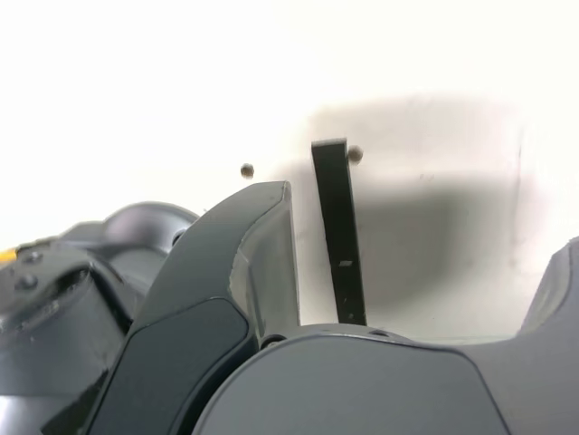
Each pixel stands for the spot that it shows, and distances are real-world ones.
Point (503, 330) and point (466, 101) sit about 160 mm from each other.
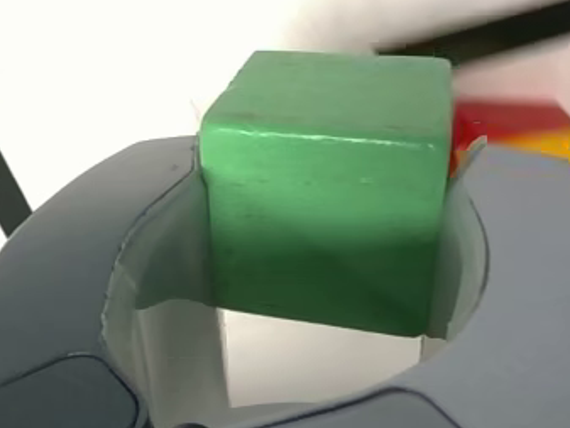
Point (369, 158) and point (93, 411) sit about 54 mm from each other.
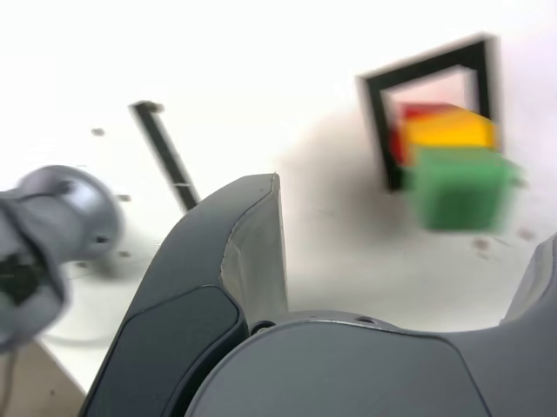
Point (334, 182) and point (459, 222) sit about 142 mm from each other.
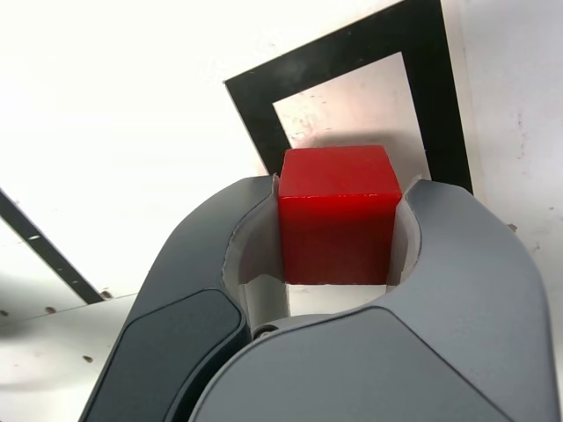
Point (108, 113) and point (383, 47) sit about 141 mm from each other.
